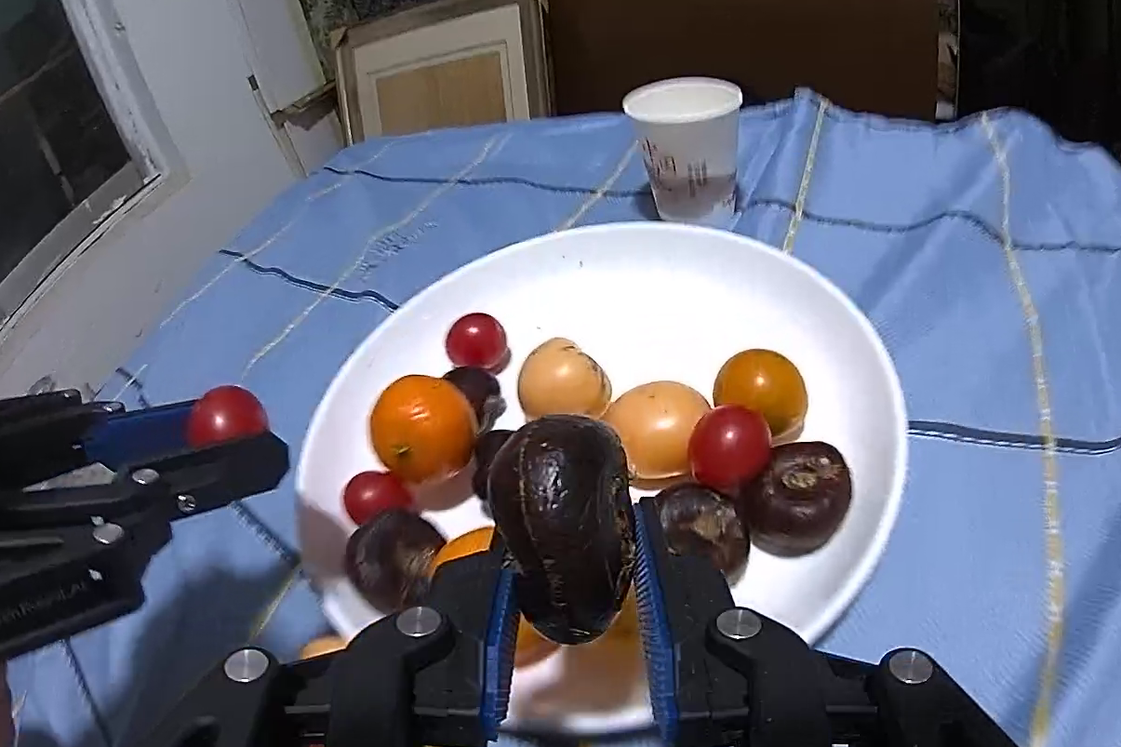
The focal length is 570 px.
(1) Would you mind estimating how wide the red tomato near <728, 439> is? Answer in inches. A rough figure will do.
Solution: 1 in
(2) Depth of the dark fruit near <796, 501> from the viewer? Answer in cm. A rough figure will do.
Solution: 18 cm
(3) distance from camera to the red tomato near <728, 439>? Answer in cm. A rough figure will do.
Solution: 19 cm
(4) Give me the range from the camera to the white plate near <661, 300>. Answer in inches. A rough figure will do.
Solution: 12 in
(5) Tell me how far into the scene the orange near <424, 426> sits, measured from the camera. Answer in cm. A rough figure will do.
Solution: 21 cm
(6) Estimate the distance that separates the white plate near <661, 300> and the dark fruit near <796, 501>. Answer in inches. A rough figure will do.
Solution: 6 in
